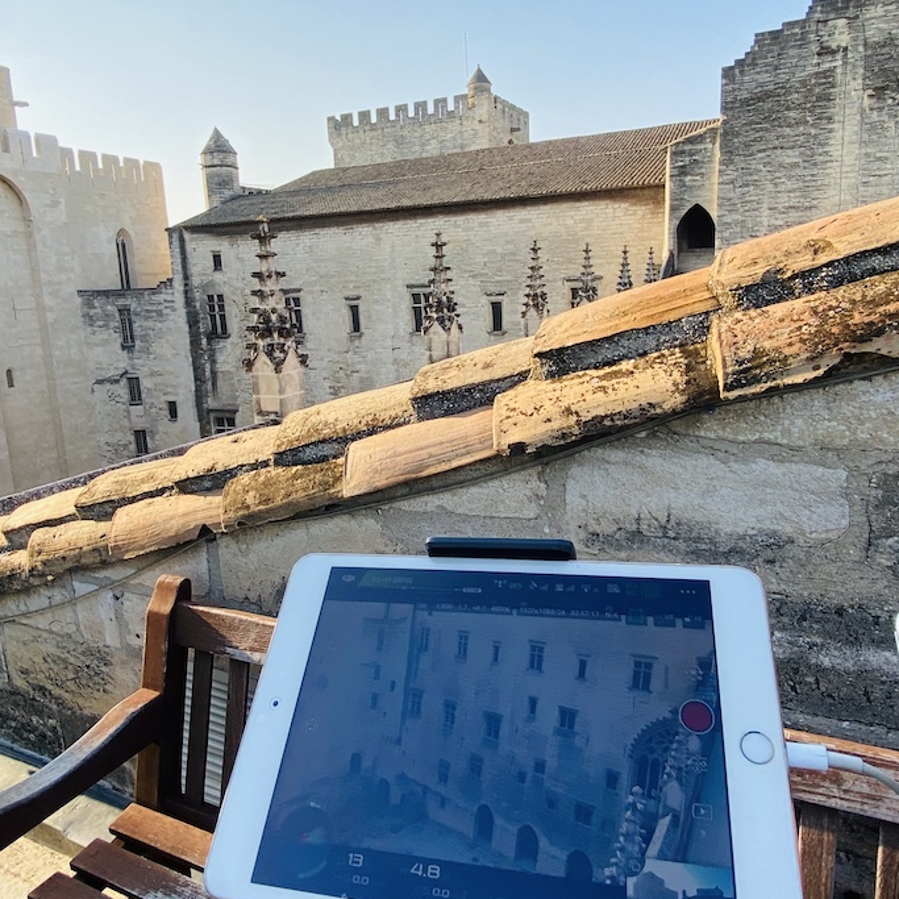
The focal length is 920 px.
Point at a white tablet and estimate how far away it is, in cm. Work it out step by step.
Pixel: (523, 765)
Edges: (249, 716), (791, 819)
Apparent size = √((791 − 249)² + (819 − 716)²) = 552 px
True size ≈ 24.8 cm
Distance from the camera = focal length × true size / apparent size = 920 × 24.8 / 552 = 41.3 cm
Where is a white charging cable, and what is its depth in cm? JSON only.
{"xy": [860, 769], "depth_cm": 42.3}
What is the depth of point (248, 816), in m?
0.426
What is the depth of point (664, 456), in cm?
56.0
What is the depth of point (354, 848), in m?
0.414
